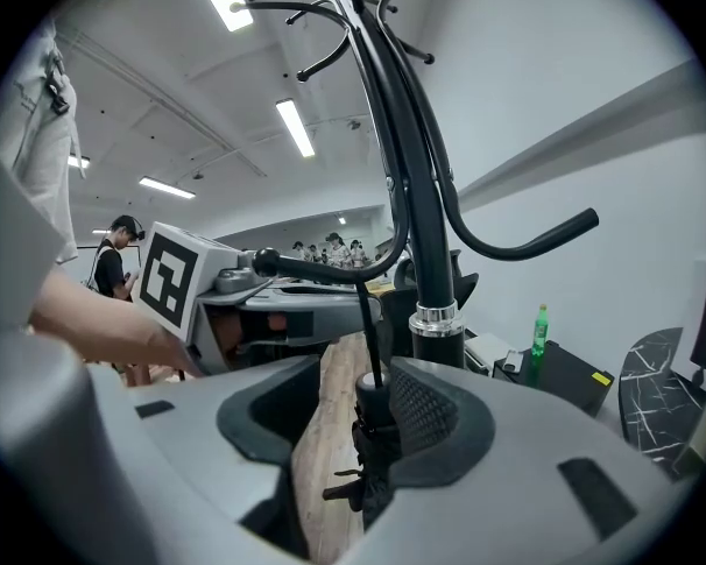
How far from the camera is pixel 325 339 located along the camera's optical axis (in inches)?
4.76

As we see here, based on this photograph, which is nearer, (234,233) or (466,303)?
(466,303)

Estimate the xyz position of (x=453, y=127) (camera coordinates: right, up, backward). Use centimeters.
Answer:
(80.9, 124.0, -99.2)

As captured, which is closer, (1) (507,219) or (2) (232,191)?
(1) (507,219)

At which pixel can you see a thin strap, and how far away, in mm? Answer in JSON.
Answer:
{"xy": [365, 318], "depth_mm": 127}

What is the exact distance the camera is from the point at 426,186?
4.76 inches

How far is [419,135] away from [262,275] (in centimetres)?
16.8

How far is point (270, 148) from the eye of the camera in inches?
104.96

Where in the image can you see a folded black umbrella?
(374, 447)

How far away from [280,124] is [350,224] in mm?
2780

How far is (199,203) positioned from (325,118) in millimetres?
4026

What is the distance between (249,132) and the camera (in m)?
2.08

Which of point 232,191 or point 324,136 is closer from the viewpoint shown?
point 324,136

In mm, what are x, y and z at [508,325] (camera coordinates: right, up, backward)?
(1170, -341, -1049)

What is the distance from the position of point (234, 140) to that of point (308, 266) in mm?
3720

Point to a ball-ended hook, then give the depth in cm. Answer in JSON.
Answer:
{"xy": [265, 261], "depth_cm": 11.4}

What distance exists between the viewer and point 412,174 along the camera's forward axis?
4.79 inches

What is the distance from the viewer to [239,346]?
114 mm

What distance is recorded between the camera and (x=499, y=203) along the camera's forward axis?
3.156 ft

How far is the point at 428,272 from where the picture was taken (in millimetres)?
136
